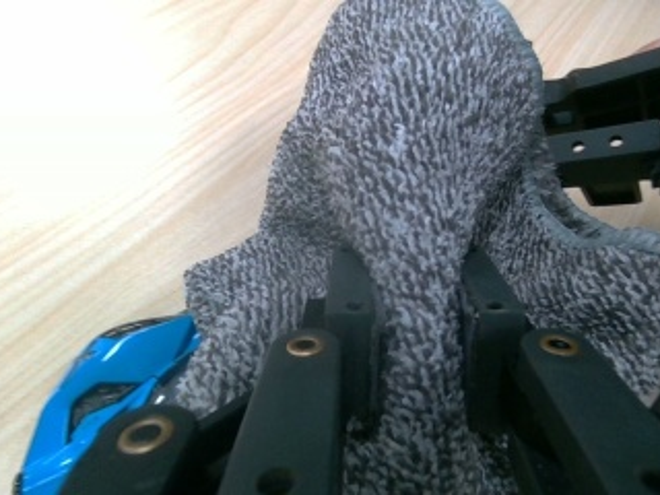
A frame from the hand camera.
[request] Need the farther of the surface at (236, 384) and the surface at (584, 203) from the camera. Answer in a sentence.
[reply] Ranking the surface at (236, 384) and the surface at (584, 203) by depth, the farther comes out as the surface at (584, 203).
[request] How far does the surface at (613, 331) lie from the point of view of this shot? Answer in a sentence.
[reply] The distance from the camera to the surface at (613, 331) is 8.8 cm.
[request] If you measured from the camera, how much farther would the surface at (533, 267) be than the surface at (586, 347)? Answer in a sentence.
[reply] The depth gap between the surface at (586, 347) and the farther surface at (533, 267) is 3.0 cm.
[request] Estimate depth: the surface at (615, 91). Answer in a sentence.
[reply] The distance from the camera to the surface at (615, 91) is 13.1 cm.
